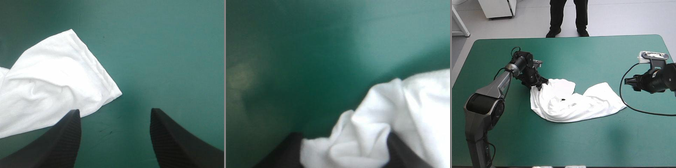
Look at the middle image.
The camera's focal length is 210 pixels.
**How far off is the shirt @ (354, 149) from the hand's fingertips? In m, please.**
~0.007 metres

